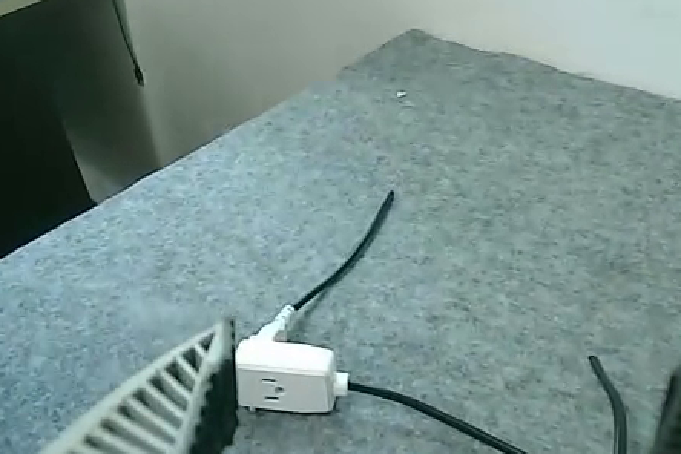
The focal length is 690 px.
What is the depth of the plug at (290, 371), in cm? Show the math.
Actual span ≈ 3.2 cm
Edges: (287, 412), (293, 344)
Span in pixels = √((293 - 287)² + (412 - 344)²) = 68 px
Distance = focal length · actual span / span in pixels = 690 · 3.2 / 68 = 32.5 cm
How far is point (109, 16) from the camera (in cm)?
113.7
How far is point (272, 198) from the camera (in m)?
0.49
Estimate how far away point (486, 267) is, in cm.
39.9
